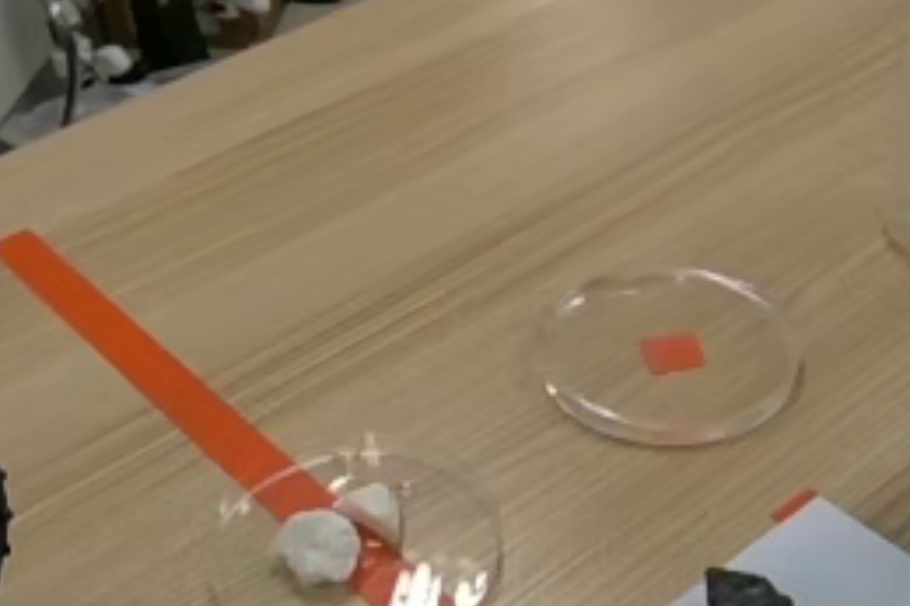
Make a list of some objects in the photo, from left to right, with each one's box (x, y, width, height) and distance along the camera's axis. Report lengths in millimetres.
1. white rock: [273, 508, 87, 77], 418 mm
2. white rock: [336, 483, 66, 67], 431 mm
3. clear petri dish: [532, 266, 270, 179], 489 mm

